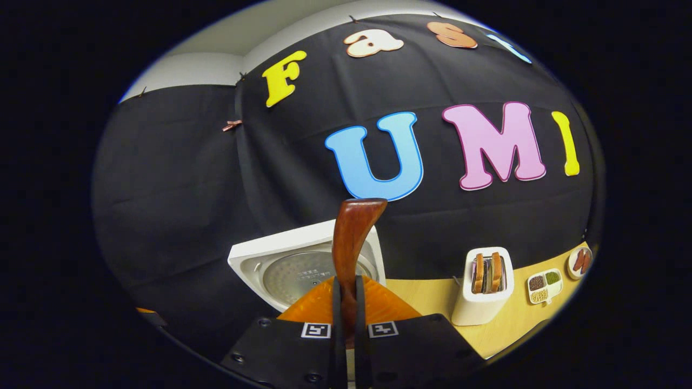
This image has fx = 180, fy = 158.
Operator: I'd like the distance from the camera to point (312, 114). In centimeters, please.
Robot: About 56.4 centimeters
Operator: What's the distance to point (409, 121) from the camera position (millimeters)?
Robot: About 485 millimeters
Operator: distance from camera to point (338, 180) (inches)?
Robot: About 23.8 inches
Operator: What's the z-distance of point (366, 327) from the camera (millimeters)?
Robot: About 64 millimeters
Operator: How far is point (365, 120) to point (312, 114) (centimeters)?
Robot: About 19.9 centimeters
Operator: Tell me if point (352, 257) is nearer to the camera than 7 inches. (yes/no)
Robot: Yes
